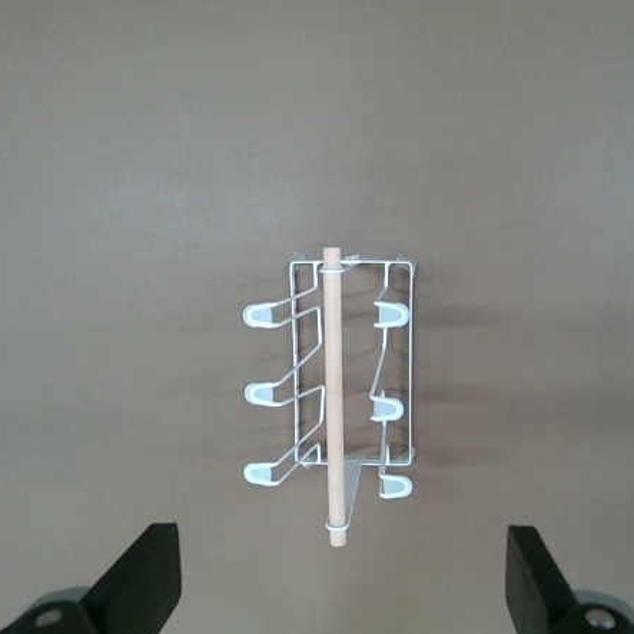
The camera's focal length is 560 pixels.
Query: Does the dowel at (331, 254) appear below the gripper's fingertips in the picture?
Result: no
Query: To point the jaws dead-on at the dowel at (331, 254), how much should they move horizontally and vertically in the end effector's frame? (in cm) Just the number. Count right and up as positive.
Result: [-2.6, 11.2]
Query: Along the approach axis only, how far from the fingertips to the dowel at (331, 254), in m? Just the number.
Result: 0.275
